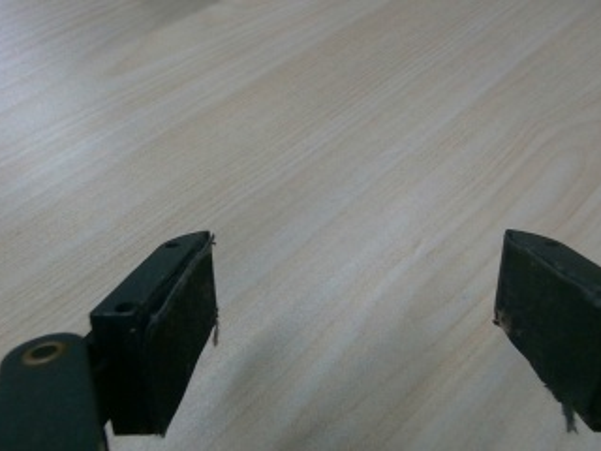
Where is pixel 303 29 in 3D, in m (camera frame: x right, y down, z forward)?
(0.002, -0.103, 0.213)

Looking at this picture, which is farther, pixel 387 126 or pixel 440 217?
pixel 387 126

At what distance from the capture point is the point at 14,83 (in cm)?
19.9

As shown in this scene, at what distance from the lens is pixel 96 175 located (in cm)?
16.6

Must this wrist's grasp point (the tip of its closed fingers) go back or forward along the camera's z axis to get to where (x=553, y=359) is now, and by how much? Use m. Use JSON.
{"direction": "back", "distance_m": 0.036}

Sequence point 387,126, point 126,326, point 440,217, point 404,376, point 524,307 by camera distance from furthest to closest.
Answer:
point 387,126, point 440,217, point 404,376, point 524,307, point 126,326

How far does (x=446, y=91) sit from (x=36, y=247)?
177 millimetres

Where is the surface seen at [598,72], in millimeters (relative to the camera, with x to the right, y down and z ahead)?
(142, -73, 185)

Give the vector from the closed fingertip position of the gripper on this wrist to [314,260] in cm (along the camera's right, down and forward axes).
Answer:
(-1.2, 0.4, 2.7)

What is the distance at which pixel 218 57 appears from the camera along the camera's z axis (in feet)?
0.667

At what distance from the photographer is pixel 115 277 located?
0.141m

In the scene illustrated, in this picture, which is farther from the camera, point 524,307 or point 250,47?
point 250,47

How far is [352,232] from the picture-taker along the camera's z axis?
0.477 ft

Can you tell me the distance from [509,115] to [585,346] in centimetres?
13.3

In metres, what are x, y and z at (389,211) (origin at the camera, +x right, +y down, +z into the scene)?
(0.033, -0.005, 0.149)

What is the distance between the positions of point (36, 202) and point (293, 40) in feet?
0.452

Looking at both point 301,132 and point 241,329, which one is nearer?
point 241,329

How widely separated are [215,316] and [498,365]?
0.085 metres

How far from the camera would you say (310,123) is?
0.576 feet

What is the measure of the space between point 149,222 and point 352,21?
5.86 inches

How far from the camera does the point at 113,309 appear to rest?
0.217 ft

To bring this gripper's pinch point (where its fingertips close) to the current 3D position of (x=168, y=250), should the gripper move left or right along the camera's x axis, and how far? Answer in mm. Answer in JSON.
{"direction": "left", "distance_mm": 44}

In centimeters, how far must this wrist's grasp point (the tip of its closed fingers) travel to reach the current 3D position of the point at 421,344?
3.7

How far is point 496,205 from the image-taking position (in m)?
0.148

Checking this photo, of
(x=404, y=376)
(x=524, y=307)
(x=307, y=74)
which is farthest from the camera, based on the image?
(x=307, y=74)

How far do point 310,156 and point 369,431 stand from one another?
0.333ft

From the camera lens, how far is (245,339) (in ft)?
0.417
